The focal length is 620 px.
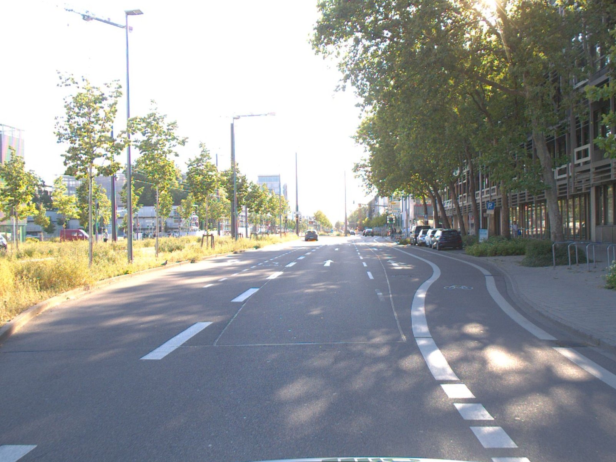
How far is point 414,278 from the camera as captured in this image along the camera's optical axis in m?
19.7

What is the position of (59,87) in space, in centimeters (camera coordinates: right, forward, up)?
(-720, 1841, 397)

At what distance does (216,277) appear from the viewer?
20469mm

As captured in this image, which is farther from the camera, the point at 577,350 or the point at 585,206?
the point at 585,206

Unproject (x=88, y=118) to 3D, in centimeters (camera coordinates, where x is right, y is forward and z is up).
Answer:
(-647, 1870, 319)

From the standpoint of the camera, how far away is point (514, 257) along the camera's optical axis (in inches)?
1122

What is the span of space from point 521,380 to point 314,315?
5360 millimetres

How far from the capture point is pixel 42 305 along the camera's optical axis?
12512 mm

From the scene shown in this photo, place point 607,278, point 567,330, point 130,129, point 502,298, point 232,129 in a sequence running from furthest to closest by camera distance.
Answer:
point 232,129 → point 130,129 → point 607,278 → point 502,298 → point 567,330

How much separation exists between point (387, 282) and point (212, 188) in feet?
63.0

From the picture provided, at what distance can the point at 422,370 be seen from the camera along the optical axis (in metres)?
7.01

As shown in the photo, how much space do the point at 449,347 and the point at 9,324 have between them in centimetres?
689

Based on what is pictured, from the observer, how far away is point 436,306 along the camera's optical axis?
1261cm

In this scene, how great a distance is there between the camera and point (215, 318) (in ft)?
36.2

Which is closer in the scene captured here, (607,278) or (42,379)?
(42,379)

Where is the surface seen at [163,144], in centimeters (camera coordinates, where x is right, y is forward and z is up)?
(-608, 2649, 348)

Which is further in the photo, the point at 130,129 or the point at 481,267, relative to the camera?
the point at 481,267

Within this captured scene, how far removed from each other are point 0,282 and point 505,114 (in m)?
31.3

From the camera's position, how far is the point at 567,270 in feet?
66.6

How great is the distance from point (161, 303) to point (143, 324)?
10.2 feet

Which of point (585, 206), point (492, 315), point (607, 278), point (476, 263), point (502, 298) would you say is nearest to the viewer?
point (492, 315)

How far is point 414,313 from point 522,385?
17.6 feet

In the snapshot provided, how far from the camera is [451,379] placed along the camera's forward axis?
649 centimetres
